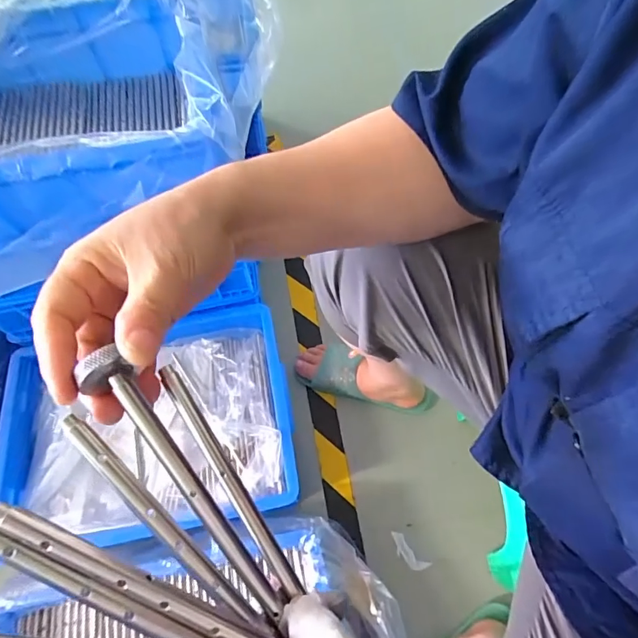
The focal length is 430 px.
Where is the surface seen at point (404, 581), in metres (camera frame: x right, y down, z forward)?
(0.119, 0.366, 0.598)

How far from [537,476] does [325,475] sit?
0.425 metres

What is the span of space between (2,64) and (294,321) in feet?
1.800

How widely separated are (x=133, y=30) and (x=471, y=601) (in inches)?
35.38

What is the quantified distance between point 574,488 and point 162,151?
1.470 feet

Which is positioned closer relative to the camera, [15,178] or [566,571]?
[566,571]

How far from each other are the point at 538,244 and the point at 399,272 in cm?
14.6

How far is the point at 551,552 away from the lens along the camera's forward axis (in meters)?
0.339

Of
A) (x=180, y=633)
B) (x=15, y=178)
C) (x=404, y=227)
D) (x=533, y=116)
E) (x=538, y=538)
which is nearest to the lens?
(x=180, y=633)

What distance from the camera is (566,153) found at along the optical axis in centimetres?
19.6

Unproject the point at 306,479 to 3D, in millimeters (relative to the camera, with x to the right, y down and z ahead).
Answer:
(-20, 251, 671)

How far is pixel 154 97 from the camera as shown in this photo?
0.618m

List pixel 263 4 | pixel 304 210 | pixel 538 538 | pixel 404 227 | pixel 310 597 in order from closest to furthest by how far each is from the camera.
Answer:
pixel 310 597
pixel 304 210
pixel 404 227
pixel 538 538
pixel 263 4

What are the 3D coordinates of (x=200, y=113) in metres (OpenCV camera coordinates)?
(-0.119, -0.207, 0.430)

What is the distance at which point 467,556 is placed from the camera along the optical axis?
2.008 feet

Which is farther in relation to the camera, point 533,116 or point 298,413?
point 298,413

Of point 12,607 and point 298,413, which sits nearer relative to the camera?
point 12,607

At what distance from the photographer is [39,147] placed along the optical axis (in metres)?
0.419

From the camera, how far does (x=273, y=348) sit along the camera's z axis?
2.176 feet

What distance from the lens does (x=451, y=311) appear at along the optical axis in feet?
1.220

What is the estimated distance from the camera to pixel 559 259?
0.204 meters

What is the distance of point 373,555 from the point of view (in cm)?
61.4

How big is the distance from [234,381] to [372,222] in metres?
0.421
